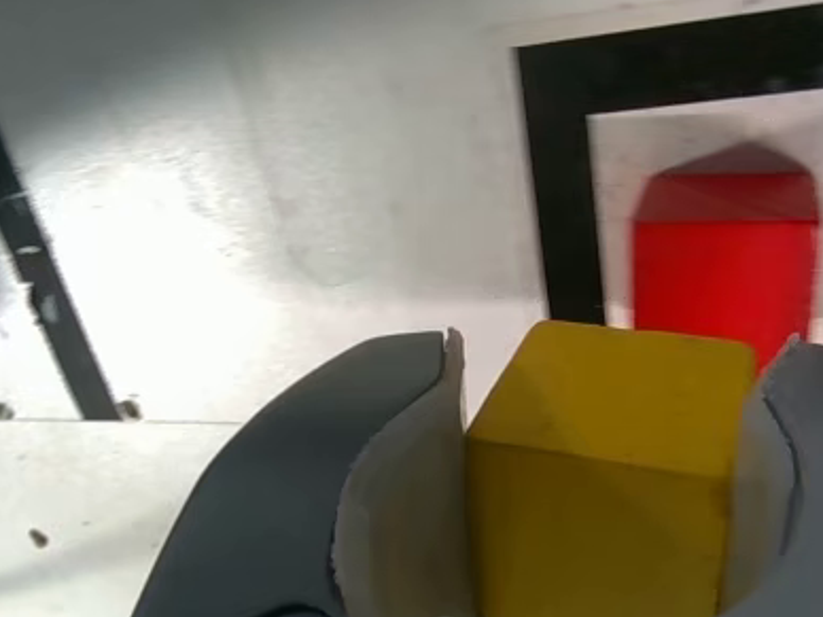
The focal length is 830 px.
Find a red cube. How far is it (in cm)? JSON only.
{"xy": [722, 223], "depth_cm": 17.7}
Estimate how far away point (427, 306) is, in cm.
25.0
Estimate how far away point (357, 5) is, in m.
0.211
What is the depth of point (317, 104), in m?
0.228
